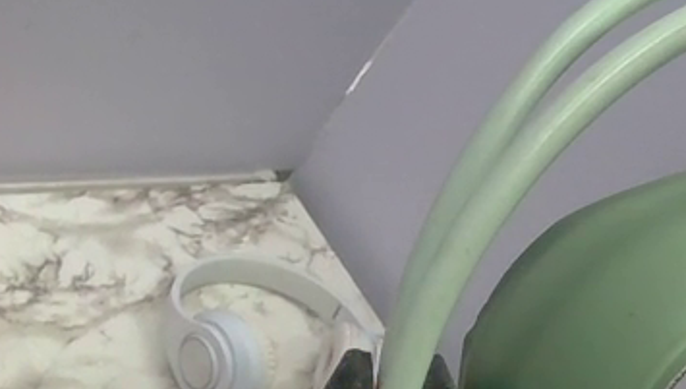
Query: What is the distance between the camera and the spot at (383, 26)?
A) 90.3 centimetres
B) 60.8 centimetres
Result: A)
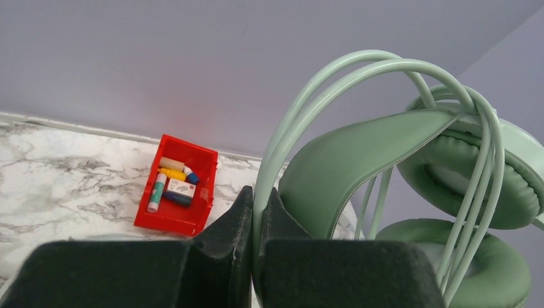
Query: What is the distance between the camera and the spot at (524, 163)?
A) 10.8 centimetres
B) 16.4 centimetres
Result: B)
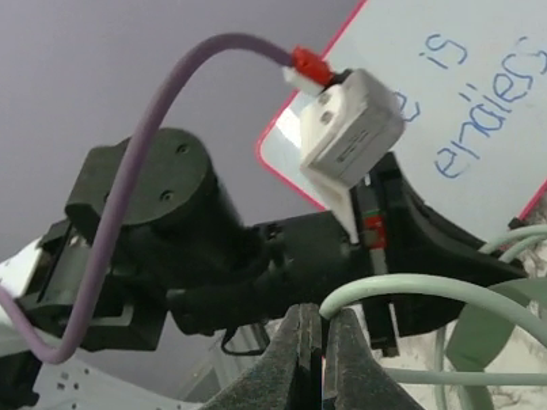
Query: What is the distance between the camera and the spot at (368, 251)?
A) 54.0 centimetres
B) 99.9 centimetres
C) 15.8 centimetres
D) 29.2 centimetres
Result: D)
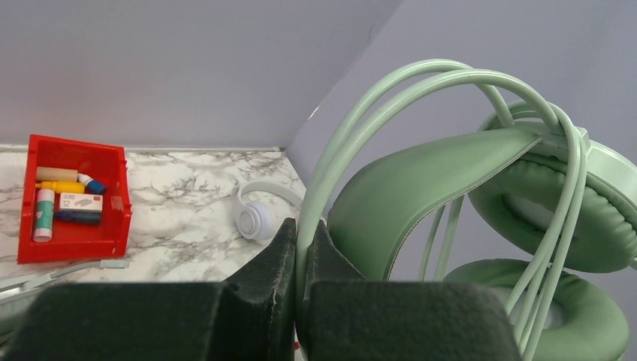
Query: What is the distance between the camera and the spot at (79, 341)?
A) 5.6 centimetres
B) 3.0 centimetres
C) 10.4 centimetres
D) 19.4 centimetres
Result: B)
